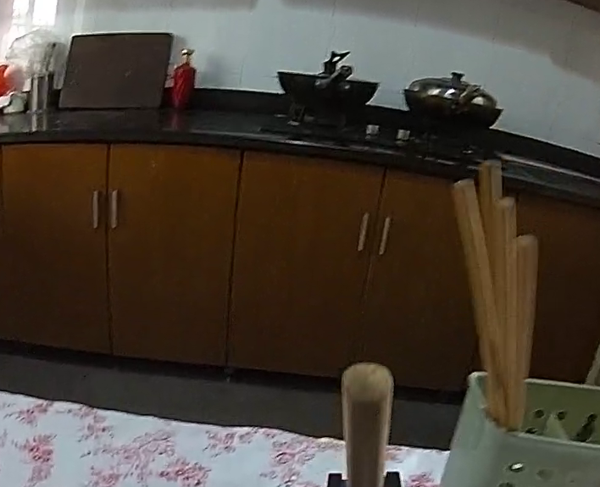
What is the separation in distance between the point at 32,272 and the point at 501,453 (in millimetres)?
1565

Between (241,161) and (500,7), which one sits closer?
(241,161)

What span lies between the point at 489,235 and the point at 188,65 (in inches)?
69.26

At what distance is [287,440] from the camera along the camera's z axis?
424 mm

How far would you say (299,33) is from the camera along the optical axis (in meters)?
1.795

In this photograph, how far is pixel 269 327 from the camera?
4.992 ft

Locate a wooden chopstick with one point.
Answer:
(366,435)

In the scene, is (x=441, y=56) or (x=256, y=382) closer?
(x=256, y=382)

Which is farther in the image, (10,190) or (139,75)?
(139,75)

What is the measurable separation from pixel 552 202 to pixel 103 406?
4.636ft

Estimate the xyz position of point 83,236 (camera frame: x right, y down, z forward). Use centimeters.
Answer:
(-63.5, -4.5, 144.6)

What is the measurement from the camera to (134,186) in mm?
1400

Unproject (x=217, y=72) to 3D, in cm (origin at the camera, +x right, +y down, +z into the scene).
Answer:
(-31.1, -64.1, 184.4)

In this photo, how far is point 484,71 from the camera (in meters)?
1.791

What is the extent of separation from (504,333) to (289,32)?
177.8 cm

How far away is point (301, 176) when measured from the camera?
1.380 metres

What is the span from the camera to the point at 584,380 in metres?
1.533

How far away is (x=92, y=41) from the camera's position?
1773 mm
